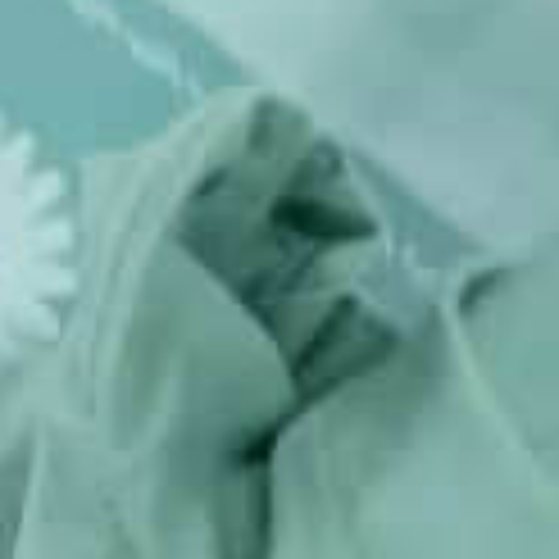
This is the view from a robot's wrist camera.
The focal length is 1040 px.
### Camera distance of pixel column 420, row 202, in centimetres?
I'd say 35.2 centimetres.

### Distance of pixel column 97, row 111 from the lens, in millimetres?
398 millimetres.

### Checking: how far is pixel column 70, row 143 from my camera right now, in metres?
Roughly 0.400 metres.

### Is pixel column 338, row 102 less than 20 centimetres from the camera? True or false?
False.

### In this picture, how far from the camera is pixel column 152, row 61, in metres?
About 0.393 metres.

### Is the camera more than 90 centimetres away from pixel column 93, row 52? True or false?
False.

